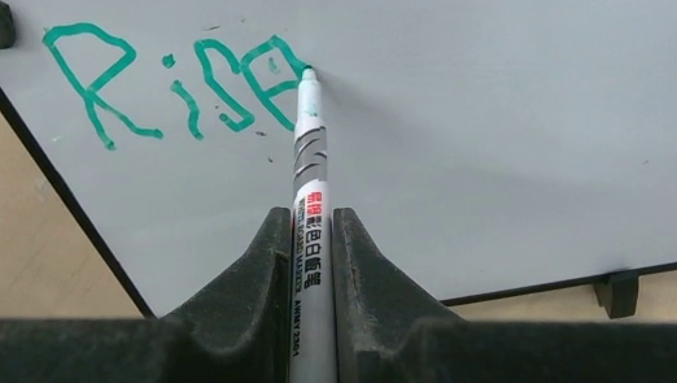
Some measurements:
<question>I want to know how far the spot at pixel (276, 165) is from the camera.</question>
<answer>23.1 centimetres from the camera.</answer>
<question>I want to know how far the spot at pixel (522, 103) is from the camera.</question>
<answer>21.6 centimetres from the camera.</answer>
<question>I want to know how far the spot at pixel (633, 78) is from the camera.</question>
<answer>21.1 centimetres from the camera.</answer>
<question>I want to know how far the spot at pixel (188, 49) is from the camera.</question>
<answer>19.3 centimetres from the camera.</answer>
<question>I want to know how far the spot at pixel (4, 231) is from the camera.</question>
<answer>36.1 centimetres from the camera.</answer>
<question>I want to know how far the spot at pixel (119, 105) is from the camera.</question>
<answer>20.6 centimetres from the camera.</answer>
